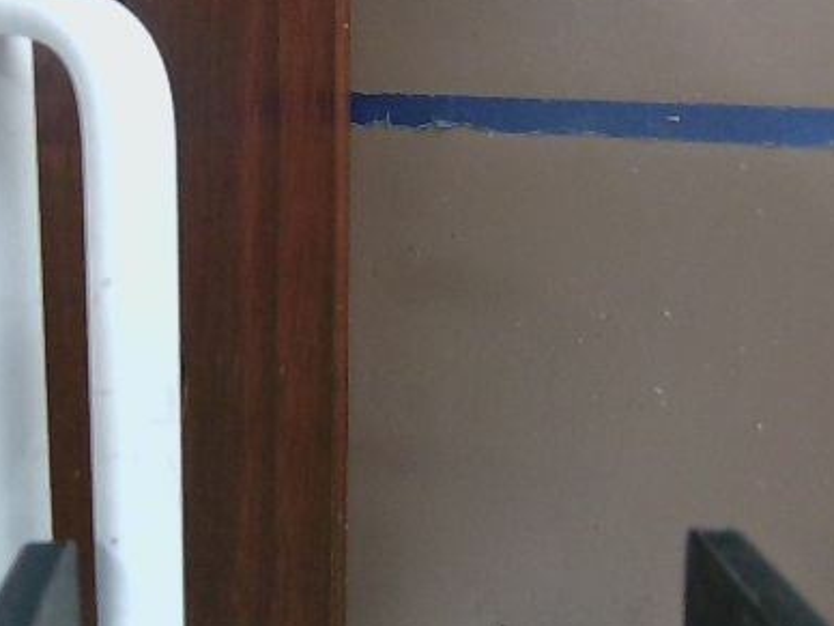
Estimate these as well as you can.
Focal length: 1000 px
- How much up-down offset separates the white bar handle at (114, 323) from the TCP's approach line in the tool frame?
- up by 4.3 centimetres
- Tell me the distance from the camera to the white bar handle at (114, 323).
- ~13.3 centimetres
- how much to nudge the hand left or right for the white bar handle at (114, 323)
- left by 3.7 centimetres
